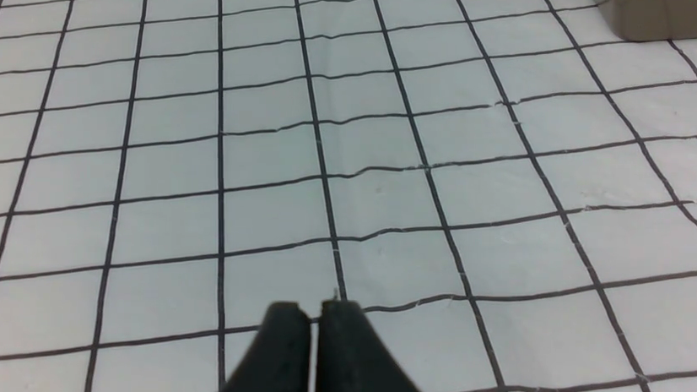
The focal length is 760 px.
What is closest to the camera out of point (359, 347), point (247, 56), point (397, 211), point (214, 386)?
point (359, 347)

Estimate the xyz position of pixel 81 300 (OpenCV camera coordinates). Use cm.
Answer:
(-13.0, 5.1, 36.6)

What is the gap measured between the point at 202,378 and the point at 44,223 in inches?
5.54

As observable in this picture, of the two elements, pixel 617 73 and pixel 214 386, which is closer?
pixel 214 386

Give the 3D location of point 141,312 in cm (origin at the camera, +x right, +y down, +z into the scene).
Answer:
(-9.9, 5.5, 36.0)

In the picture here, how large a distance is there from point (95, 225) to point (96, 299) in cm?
5.2

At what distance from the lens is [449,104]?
46.9 centimetres

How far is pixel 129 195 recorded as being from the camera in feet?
1.377

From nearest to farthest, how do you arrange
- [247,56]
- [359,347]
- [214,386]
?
[359,347]
[214,386]
[247,56]

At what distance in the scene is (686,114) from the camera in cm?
45.4

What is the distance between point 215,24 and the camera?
552 mm

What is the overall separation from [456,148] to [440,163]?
0.052 ft

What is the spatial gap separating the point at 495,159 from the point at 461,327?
118 millimetres

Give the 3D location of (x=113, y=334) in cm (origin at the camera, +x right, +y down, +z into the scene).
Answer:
(-10.9, 6.4, 35.1)

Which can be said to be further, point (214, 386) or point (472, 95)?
point (472, 95)

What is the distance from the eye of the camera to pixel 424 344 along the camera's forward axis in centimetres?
34.1

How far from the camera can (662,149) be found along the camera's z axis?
1.415 ft

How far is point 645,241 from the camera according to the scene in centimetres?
38.2

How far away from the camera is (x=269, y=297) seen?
36.4cm

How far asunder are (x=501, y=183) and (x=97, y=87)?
0.891ft

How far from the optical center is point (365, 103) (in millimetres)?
474

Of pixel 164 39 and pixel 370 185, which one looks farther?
pixel 164 39

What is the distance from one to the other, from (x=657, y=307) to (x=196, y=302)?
8.27 inches
